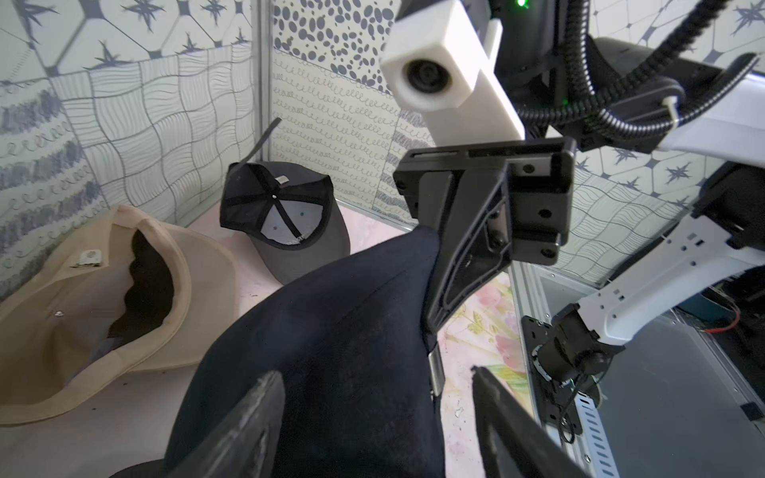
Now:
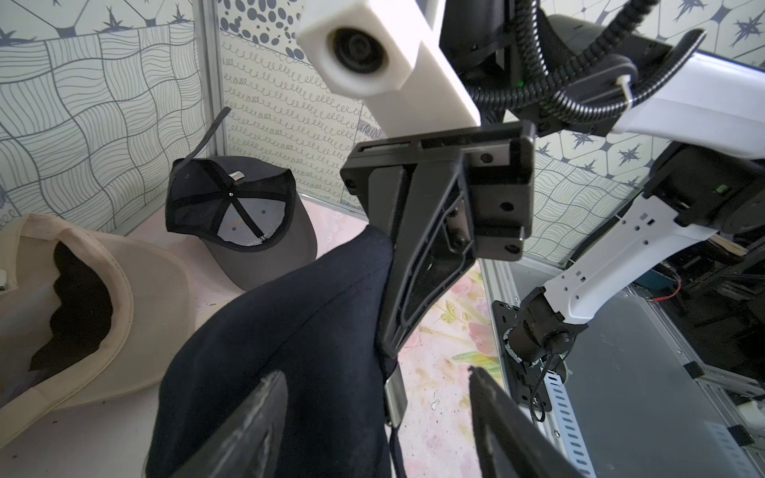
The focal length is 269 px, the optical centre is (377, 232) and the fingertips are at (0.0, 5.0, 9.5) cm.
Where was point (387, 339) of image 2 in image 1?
[431, 317]
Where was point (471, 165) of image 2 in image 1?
[513, 174]
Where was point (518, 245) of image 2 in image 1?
[554, 250]
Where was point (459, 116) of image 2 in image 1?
[506, 131]
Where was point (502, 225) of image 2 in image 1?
[539, 230]
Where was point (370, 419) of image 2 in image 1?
[414, 390]
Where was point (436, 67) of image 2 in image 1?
[490, 89]
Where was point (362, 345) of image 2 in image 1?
[409, 321]
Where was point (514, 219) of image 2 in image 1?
[551, 225]
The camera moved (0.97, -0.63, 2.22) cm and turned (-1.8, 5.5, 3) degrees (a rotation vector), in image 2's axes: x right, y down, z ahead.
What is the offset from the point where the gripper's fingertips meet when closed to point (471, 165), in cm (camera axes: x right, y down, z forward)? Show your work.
Same point in image 1: (513, 174)
Lens distortion: small
With the camera's turn undone = (513, 174) rotated by (1.8, -5.5, -3) degrees = (480, 162)
Disparity in x = 480 − 471 = 9 px, too small to triangulate
Depth by eye ≈ 13.4 cm
Right of the camera ≈ 4.7 cm
Down from the camera ≈ -3.1 cm
Offset = (right, down, depth) − fingertips = (4.7, -3.1, 13.4) − (0.0, 5.0, 9.5) = (4.7, -8.1, 3.9) cm
Between the fingers? no
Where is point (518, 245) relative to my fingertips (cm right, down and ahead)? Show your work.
Same point in image 1: (554, 250)
Lens distortion: small
With the camera's turn undone = (554, 250) rotated by (1.8, -5.5, -3) degrees = (519, 233)
Disparity in y = 233 − 245 = -12 px
Pixels from centre = 233 − 232 = 1 px
Depth = (focal length × move down − pixels from centre × move ahead) ÷ disparity = (269 × (-0.63) − 1 × 2.22) ÷ (-12) = (-169.47 − 2.22) ÷ (-12) = -171.69 ÷ (-12) = 14.3 cm
Right of the camera = (x − centre x) × depth ÷ focal length = (518 − 377) × 14.3 ÷ 269 = 7.5 cm
Down from the camera = (y − centre y) × depth ÷ focal length = (245 − 232) × 14.3 ÷ 269 = 0.7 cm
Offset = (right, down, depth) − fingertips = (7.5, 0.7, 14.3) − (0.0, 5.0, 9.5) = (7.5, -4.3, 4.8) cm
Between the fingers? no
